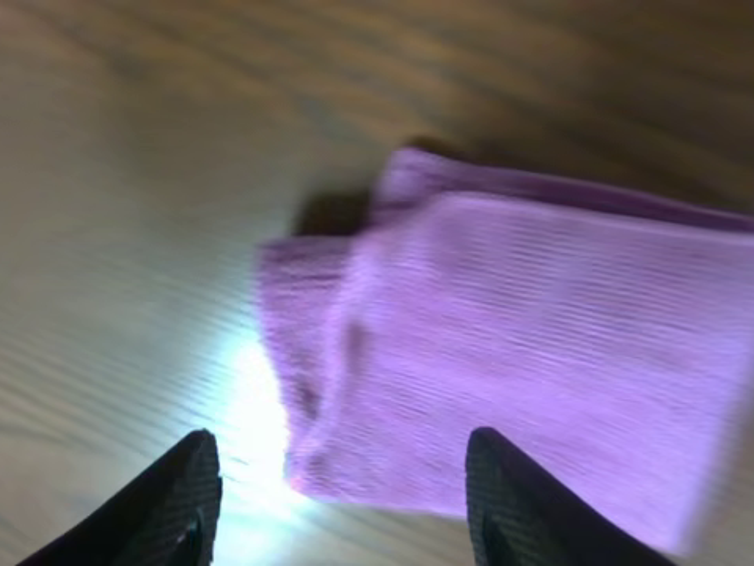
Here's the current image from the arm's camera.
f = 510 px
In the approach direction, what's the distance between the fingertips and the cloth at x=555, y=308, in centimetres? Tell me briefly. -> Roughly 8.4 centimeters ahead of the tips.
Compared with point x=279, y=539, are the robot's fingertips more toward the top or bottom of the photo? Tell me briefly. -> The robot's fingertips are closer to the top edge than point x=279, y=539.
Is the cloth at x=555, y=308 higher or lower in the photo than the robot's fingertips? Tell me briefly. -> In the photo, the cloth at x=555, y=308 appears higher than the robot's fingertips.
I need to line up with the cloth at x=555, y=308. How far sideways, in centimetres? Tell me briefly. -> Something like 7.5 centimeters to the right.
